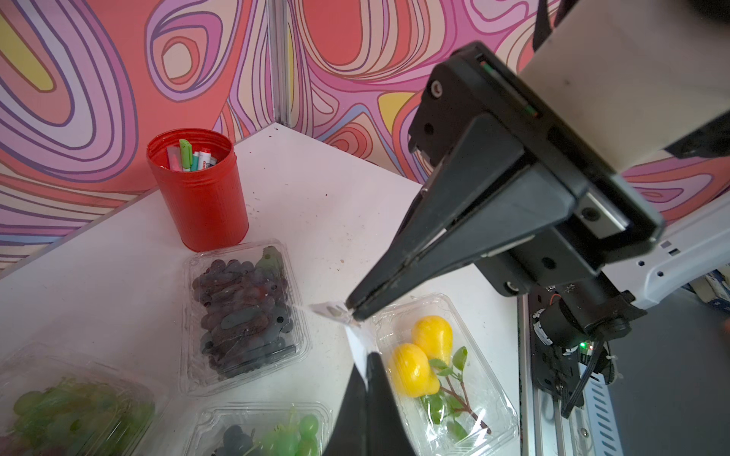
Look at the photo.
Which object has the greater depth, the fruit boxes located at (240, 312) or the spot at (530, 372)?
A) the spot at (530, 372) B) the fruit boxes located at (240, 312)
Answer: A) the spot at (530, 372)
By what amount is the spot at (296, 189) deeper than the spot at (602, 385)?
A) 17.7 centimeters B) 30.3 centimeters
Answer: A) 17.7 centimeters
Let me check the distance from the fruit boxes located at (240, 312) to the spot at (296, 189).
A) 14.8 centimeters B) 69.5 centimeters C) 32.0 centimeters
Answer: C) 32.0 centimeters
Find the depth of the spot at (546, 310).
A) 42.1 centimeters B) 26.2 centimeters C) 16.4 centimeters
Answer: A) 42.1 centimeters
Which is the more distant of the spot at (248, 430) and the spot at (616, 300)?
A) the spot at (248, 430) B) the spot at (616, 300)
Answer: B) the spot at (616, 300)
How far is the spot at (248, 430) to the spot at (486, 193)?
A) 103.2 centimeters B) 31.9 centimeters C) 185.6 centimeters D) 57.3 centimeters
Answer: B) 31.9 centimeters
